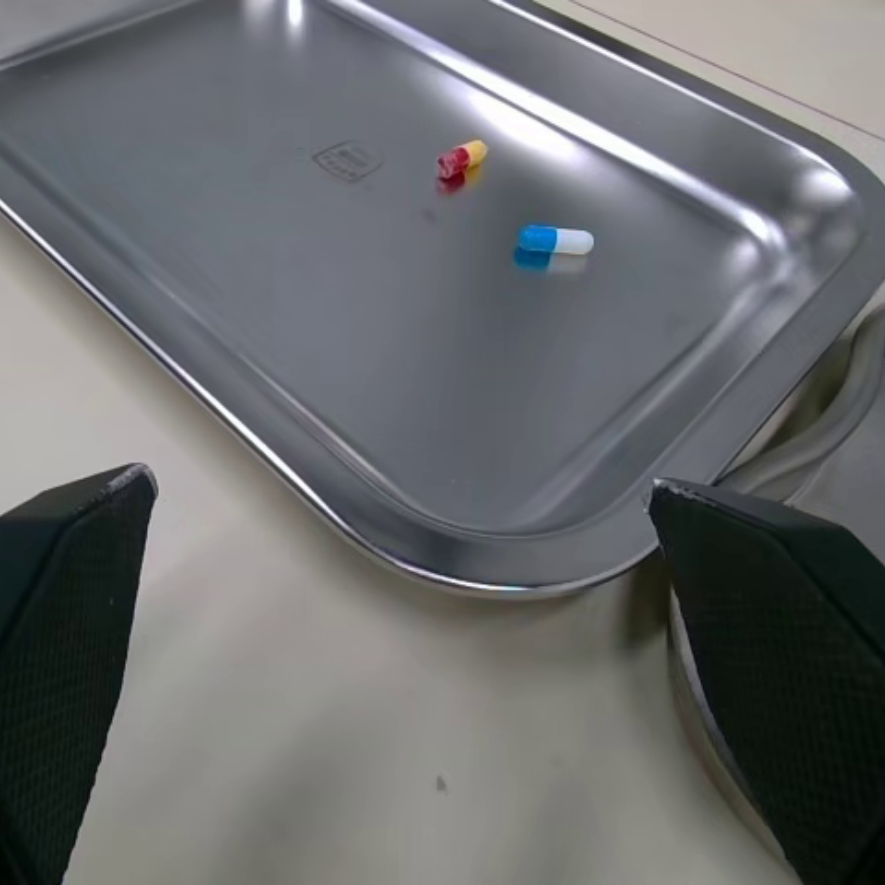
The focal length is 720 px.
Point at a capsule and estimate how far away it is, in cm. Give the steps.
Position in the image: (539, 238)
Edges: (518, 237), (592, 242)
Size in pixels = sqrt((592 - 518)^2 + (242 - 237)^2) = 74 px
Real size ≈ 2.3 cm
Depth = focal length * real size / size in pixels = 720 * 2.3 / 74 = 22.4 cm
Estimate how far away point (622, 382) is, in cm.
19.6
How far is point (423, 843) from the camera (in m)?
0.13
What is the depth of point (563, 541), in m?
0.14
